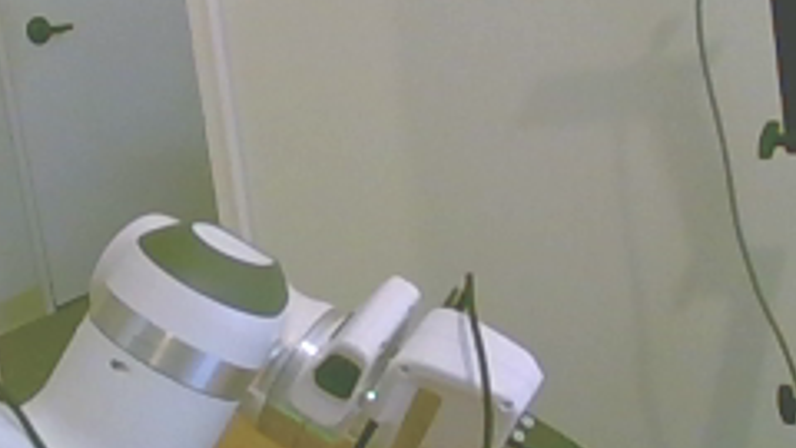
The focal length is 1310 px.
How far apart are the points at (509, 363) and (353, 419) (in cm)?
10.3
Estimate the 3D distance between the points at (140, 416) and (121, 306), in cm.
5.7
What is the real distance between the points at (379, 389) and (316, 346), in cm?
5.1
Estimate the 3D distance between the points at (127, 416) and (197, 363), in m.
0.044
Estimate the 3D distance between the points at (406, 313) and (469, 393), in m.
0.058
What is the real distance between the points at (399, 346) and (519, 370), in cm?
6.3
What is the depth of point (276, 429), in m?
0.749
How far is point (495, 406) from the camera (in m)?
0.677
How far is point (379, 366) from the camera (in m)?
0.699
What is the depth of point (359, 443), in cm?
75.4
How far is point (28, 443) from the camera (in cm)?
65.1
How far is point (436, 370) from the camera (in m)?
0.680
